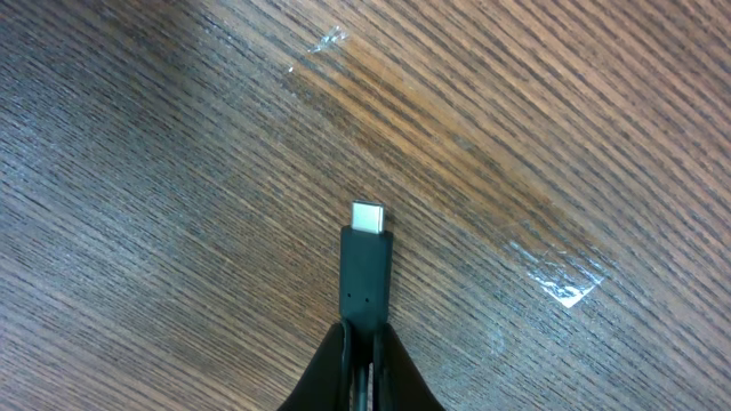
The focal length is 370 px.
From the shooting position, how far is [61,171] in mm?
88

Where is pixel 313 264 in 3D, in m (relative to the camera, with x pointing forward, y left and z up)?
(0.094, 0.012, -0.015)

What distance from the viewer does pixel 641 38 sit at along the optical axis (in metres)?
0.082

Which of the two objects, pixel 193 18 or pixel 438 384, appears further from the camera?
pixel 438 384

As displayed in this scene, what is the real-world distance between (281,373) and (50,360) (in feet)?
0.205

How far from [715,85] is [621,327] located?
0.063 metres

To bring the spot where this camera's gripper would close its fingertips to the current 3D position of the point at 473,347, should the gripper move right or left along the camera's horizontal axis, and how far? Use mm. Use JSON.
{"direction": "right", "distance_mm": 30}

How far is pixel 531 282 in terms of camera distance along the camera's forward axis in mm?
95

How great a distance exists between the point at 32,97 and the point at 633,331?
161 mm

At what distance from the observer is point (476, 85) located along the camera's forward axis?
0.084m

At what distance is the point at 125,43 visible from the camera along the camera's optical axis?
0.082 m

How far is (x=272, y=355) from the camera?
99mm

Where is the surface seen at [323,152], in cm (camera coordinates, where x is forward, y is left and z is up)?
(8.7, 0.9, 1.2)

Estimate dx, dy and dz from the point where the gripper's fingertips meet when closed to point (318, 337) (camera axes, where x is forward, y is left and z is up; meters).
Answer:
(0.003, 0.011, 0.000)

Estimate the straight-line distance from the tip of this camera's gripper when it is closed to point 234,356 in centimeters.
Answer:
3.5

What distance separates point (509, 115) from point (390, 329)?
0.189ft

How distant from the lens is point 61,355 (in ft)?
0.325

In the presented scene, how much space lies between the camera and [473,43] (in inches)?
3.25

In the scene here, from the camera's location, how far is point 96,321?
0.097 metres

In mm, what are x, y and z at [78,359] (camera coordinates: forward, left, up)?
(99, 77, -42)

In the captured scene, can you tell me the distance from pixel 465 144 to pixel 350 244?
0.036m

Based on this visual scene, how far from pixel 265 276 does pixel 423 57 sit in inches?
2.56
